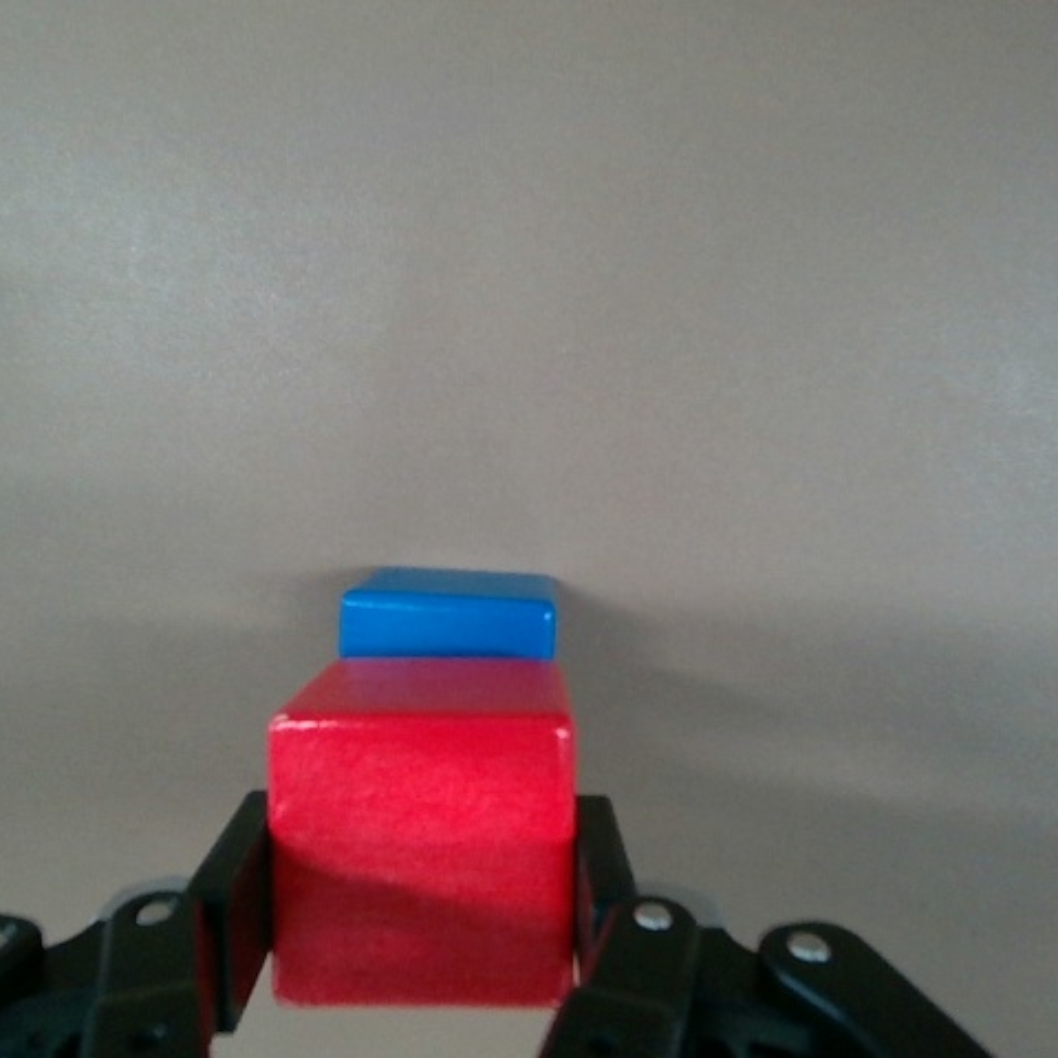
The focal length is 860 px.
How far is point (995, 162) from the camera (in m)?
0.224
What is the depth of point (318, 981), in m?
0.140
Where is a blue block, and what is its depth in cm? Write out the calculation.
Location: (404, 611)
Endpoints: (342, 611), (554, 614)
Size in pixels = √((554 − 342)² + (614 − 611)²) = 212 px
Actual size ≈ 4.9 cm
Distance = focal length × actual size / size in pixels = 860 × 4.9 / 212 = 19.9 cm
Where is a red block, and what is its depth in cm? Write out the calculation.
Location: (419, 772)
Endpoints: (272, 832), (574, 832)
Size in pixels = 574 − 272 = 302 px
Actual size ≈ 5.0 cm
Distance = focal length × actual size / size in pixels = 860 × 5.0 / 302 = 14.2 cm
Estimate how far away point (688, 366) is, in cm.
23.3
